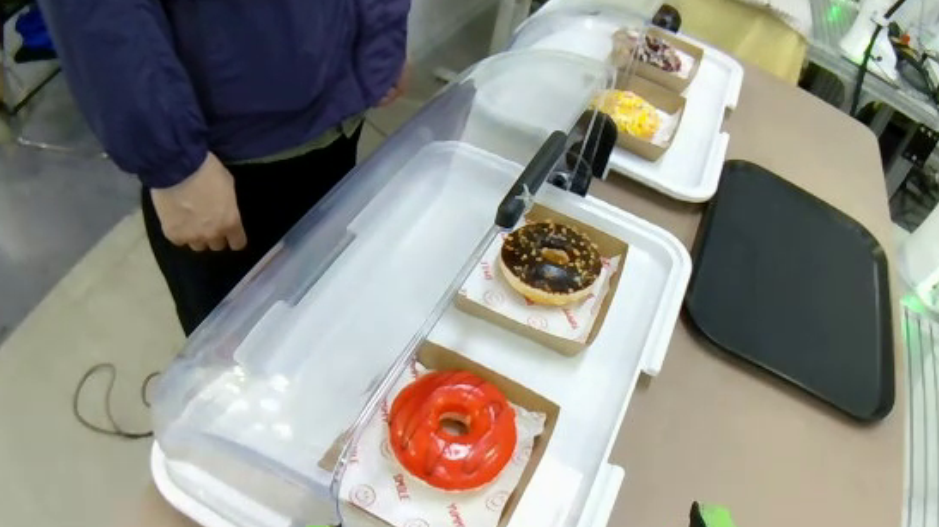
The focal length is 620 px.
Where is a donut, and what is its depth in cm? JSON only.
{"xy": [454, 423], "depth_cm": 44.1}
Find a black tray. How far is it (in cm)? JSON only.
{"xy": [788, 290], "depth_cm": 63.3}
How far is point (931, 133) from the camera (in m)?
1.550
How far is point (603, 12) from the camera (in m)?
0.642
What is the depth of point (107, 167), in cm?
180.1
